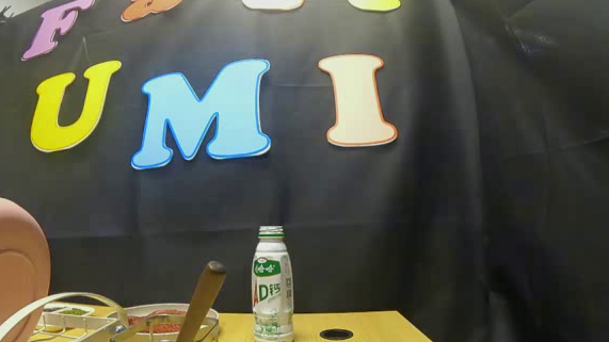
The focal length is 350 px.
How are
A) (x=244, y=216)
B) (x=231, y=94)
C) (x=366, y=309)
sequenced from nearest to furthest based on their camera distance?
1. (x=366, y=309)
2. (x=244, y=216)
3. (x=231, y=94)

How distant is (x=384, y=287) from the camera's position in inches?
24.34

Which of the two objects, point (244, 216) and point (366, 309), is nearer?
point (366, 309)

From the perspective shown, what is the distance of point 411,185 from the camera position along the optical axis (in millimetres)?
684

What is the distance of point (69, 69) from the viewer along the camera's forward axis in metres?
0.825

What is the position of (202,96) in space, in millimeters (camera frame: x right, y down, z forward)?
(-232, -209, 779)

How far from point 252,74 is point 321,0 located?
35.6cm

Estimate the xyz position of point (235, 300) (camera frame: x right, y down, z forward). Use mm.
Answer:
(-135, 280, 614)

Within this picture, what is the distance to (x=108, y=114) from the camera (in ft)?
2.541

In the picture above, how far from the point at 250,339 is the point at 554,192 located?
584 millimetres

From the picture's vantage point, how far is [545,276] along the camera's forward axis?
48.8cm

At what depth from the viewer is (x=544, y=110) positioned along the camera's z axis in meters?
0.565

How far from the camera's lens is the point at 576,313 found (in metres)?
0.401

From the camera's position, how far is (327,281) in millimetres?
623

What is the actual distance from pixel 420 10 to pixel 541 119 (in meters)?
0.505

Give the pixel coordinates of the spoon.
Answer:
(198, 305)

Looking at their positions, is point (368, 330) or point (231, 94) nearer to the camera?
point (368, 330)

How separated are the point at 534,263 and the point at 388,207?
31.2 cm
